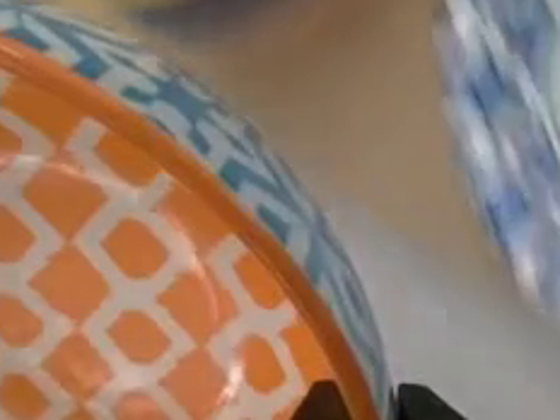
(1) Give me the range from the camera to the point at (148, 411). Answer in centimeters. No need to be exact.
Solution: Approx. 15 cm.
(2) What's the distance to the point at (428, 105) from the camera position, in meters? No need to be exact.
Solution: Approx. 0.45 m.
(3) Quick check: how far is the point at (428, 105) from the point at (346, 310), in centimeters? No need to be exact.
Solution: Approx. 37 cm.
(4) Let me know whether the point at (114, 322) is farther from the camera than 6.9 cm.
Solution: Yes.
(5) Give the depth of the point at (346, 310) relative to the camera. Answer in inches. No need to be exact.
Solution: Approx. 3 in.
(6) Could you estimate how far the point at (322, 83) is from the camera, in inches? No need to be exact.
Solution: Approx. 18 in.
